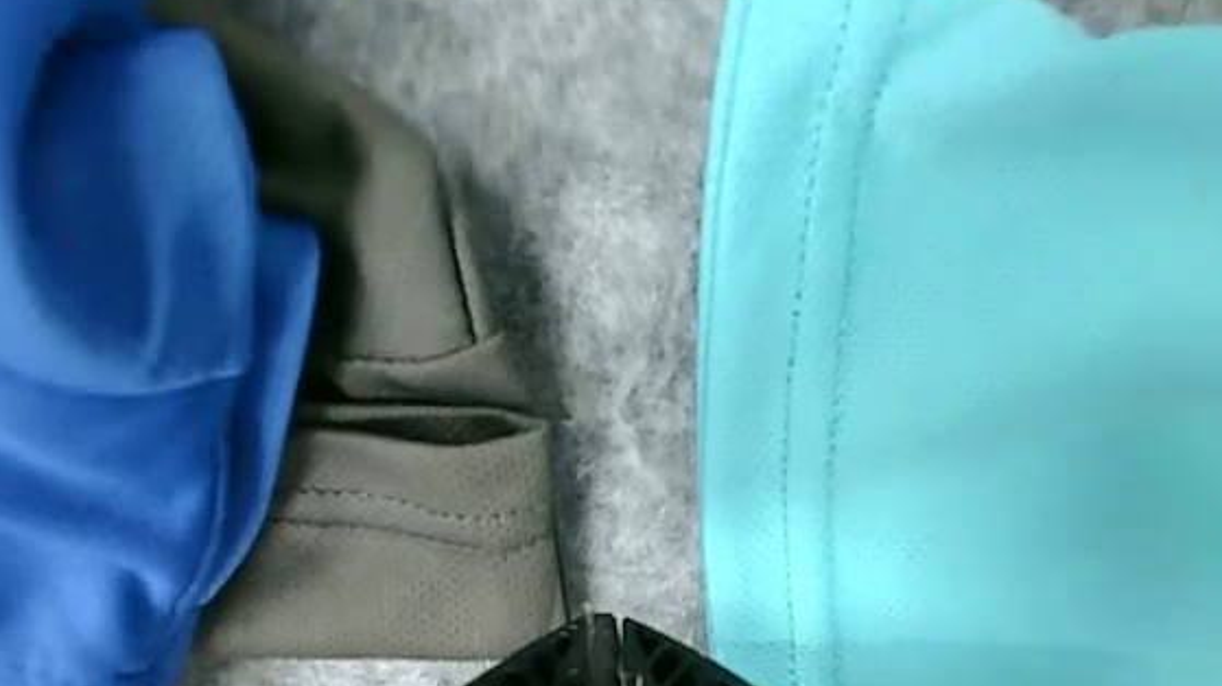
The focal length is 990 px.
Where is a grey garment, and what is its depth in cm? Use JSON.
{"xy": [407, 542], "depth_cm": 14.9}
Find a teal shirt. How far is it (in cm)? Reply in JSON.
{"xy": [1043, 276], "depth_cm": 13.9}
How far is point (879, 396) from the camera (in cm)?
14.5
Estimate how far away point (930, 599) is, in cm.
15.6
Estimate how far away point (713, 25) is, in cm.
12.9
